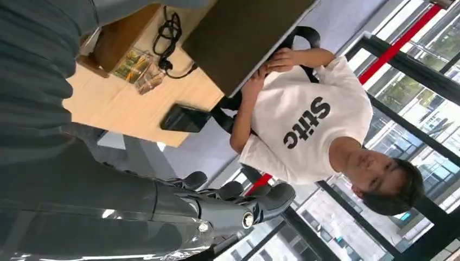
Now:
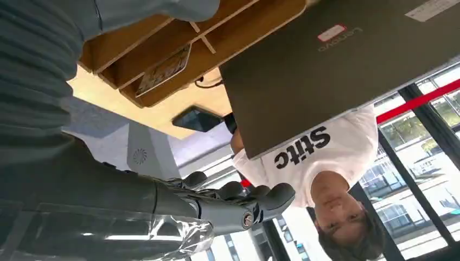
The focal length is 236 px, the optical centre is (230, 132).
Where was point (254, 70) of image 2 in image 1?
[213, 31]
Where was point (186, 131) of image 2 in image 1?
[178, 136]
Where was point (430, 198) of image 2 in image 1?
[452, 148]
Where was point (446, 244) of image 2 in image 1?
out of view
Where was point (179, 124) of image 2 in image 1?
[168, 126]
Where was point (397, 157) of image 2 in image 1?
[404, 119]
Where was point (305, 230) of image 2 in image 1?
[339, 225]
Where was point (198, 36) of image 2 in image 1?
out of view
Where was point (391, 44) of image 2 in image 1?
out of view
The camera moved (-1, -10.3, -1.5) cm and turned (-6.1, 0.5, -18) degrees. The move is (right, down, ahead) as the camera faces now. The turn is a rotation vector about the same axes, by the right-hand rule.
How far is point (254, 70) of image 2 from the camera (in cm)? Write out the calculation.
In image 1: (213, 31)
Lens distortion: small
With the camera's turn undone = (213, 31) rotated by (6.1, -0.5, 18) degrees = (248, -1)
Disparity in y = -1 − 70 = -71 px
Pixels from centre = -1 − 132 = -133 px
Depth = (focal length × move down − pixels from centre × move ahead) ÷ disparity = (236 × (-10.3) − (-133) × (-1.5)) ÷ (-71) = (-2430.8 − 199.5) ÷ (-71) = -2630.3 ÷ (-71) = 37.0 cm
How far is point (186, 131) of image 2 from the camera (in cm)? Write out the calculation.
In image 1: (178, 136)
Lens distortion: small
With the camera's turn undone = (178, 136) rotated by (6.1, -0.5, 18) degrees = (181, 94)
Disparity in y = 94 − 131 = -37 px
Pixels from centre = 94 − 132 = -38 px
Depth = (focal length × move down − pixels from centre × move ahead) ÷ disparity = (236 × (-10.3) − (-38) × (-1.5)) ÷ (-37) = (-2430.8 − 57) ÷ (-37) = -2487.8 ÷ (-37) = 67.2 cm
